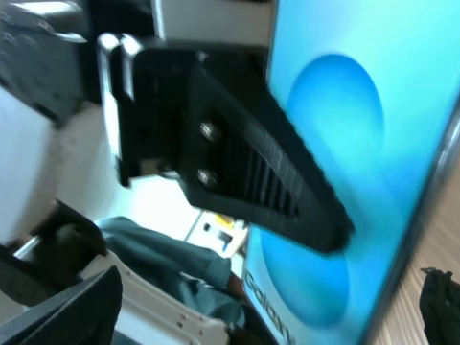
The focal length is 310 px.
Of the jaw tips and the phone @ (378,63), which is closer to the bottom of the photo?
The jaw tips are nearer the bottom of the photo than the phone @ (378,63).

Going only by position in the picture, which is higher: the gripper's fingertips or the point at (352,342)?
The gripper's fingertips are higher in the picture.

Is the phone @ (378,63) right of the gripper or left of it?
From what I can see, right.

